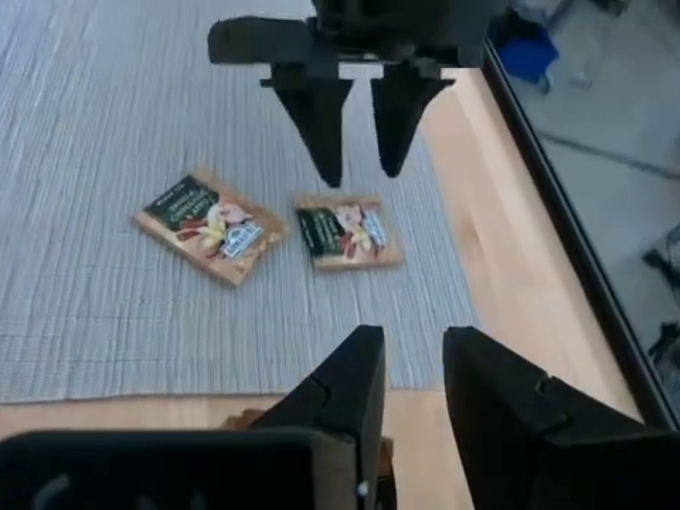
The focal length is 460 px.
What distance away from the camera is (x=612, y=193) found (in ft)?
7.725

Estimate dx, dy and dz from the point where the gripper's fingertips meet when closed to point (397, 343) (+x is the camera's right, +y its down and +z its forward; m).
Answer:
(0.022, 0.042, 0.202)

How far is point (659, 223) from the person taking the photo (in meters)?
2.385

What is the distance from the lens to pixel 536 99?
257.9 centimetres

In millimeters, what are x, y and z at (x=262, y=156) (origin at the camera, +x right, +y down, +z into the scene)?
(-58, -75, 352)

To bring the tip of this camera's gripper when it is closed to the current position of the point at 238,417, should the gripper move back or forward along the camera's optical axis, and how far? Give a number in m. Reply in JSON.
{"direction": "forward", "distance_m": 0.134}

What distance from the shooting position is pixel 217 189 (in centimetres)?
31.6

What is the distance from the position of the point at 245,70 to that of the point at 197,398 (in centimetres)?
28.2

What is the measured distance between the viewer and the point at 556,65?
296.7cm

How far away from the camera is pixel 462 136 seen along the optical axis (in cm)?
48.3

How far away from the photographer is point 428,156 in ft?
1.436

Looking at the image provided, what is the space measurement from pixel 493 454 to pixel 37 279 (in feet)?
0.825

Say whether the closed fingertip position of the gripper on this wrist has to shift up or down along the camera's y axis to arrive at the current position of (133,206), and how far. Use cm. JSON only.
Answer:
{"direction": "up", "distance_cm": 4.9}

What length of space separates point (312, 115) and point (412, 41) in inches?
2.85

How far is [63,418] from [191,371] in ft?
0.196

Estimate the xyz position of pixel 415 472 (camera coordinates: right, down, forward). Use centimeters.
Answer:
(4.5, 12.9, 26.7)

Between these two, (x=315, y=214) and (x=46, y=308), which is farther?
(x=315, y=214)

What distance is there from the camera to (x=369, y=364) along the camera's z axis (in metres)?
0.078

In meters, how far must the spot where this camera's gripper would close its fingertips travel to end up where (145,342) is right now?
0.187

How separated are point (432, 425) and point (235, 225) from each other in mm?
182

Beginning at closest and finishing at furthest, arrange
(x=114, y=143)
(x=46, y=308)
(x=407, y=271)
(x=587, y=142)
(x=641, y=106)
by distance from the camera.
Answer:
(x=46, y=308) → (x=114, y=143) → (x=407, y=271) → (x=587, y=142) → (x=641, y=106)

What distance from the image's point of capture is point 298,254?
318 mm

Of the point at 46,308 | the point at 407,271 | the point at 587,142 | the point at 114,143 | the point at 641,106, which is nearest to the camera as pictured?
the point at 46,308

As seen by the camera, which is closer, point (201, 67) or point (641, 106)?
point (201, 67)

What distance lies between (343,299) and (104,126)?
0.644ft

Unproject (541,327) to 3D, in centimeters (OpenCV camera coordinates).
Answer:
(17.1, 6.2, 37.4)
